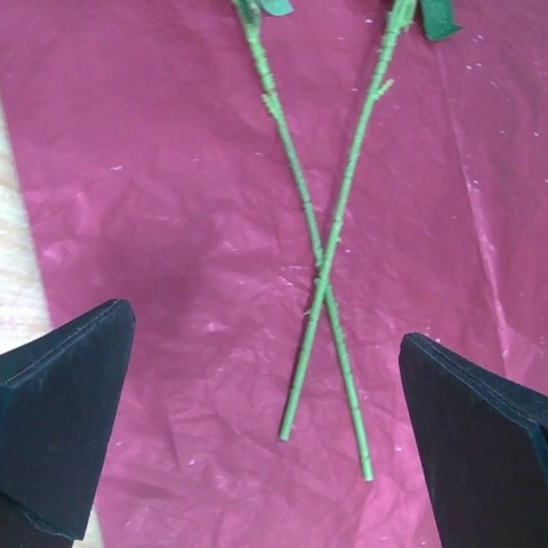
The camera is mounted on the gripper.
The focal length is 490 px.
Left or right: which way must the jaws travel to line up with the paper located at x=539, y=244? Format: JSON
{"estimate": "right"}
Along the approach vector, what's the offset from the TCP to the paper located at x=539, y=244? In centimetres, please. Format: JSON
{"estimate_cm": 16.2}
